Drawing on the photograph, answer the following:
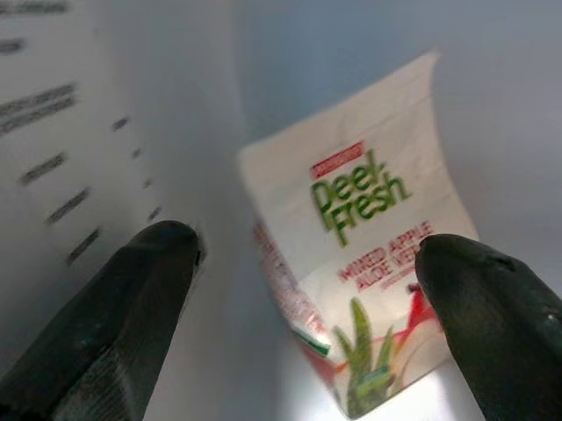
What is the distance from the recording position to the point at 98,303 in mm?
62

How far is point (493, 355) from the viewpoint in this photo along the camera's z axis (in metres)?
0.070

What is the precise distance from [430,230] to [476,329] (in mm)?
66

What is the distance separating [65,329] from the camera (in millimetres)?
58

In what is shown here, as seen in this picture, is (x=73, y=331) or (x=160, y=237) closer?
(x=73, y=331)

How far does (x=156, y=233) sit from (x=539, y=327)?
0.077m

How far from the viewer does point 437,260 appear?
0.091 metres

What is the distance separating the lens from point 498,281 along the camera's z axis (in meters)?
0.069

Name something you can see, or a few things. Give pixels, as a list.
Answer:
- juice carton (360, 264)

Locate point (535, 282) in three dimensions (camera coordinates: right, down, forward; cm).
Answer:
(4.8, 1.4, 6.8)

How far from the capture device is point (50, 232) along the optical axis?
8.1cm

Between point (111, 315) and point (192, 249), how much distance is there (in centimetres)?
3.4

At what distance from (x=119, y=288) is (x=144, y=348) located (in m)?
0.012

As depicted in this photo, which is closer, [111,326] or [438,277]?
[111,326]

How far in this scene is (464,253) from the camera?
0.080 m

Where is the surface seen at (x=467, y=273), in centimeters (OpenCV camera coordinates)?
(4.0, 1.4, 7.7)

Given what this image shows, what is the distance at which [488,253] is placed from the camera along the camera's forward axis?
0.077 metres
